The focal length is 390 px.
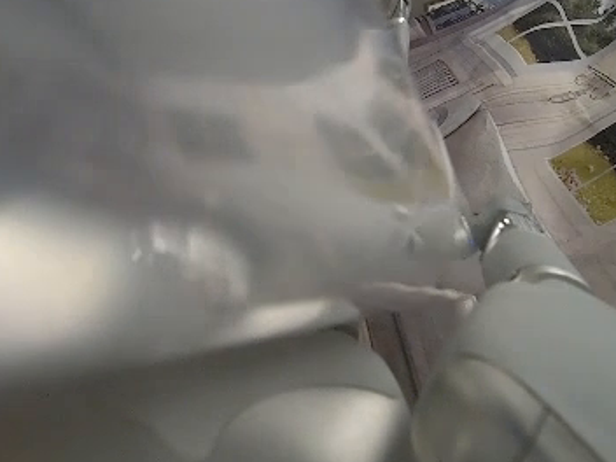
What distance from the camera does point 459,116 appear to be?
2.395ft

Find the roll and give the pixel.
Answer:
[56, 223]

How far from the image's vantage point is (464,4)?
0.961 metres

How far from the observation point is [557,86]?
2.340 feet

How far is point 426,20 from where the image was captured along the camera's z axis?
3.276 feet

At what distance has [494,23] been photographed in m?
0.855

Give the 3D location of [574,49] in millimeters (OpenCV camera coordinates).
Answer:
(534, -335, 745)

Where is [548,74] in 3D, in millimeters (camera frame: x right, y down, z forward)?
(470, -283, 731)

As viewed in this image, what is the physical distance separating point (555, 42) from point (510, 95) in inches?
6.68

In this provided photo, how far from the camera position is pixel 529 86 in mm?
724

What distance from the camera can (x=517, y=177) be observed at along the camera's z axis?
0.644 meters

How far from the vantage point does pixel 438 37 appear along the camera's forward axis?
92.0cm

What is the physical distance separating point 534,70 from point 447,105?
180 millimetres
